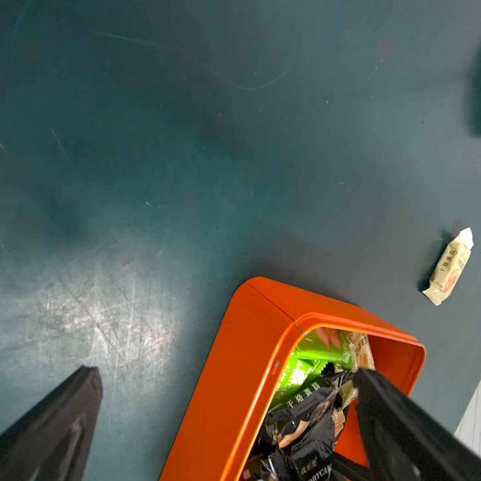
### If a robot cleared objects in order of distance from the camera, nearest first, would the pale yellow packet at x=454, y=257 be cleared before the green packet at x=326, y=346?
no

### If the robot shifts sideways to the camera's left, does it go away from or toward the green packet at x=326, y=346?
away from

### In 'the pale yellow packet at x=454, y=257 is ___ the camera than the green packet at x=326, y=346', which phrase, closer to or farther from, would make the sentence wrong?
closer to

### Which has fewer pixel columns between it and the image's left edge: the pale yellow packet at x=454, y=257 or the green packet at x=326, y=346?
the green packet

